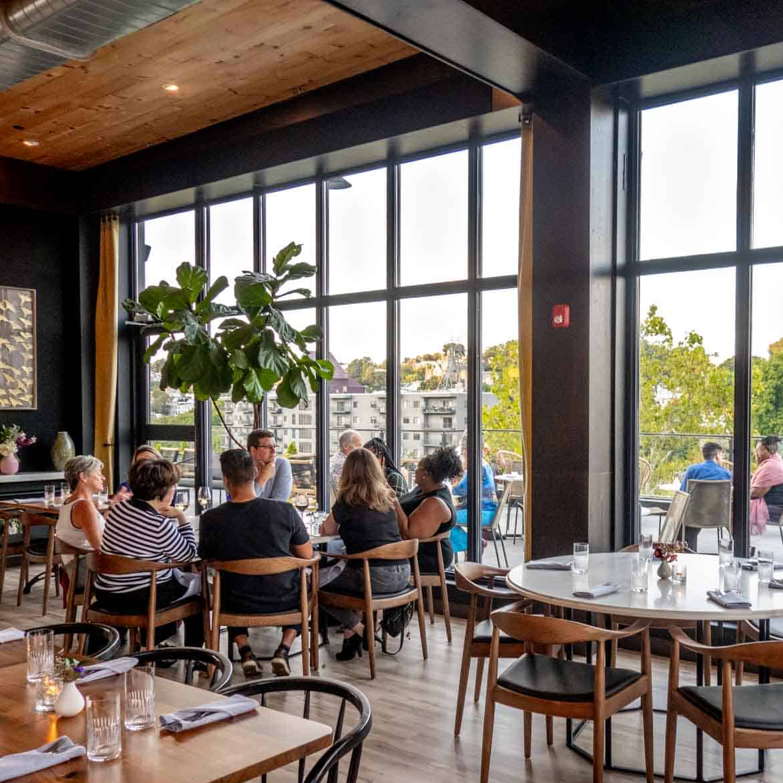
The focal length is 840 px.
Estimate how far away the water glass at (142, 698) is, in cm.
208.4
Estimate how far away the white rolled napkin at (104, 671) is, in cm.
250.8
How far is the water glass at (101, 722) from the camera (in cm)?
190.1
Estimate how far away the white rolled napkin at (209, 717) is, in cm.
212.5
